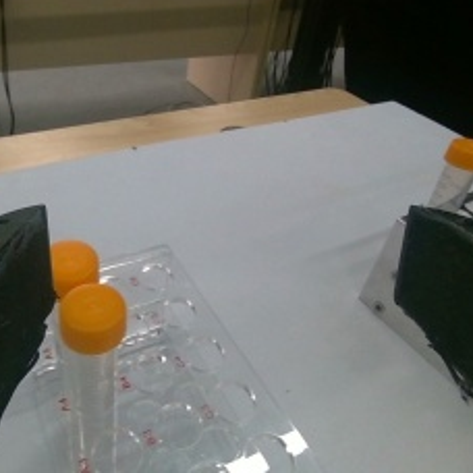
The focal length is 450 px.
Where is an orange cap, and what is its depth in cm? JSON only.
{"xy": [92, 305], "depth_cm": 14.0}
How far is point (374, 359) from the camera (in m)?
0.282
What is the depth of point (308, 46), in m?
1.465
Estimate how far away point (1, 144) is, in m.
0.476
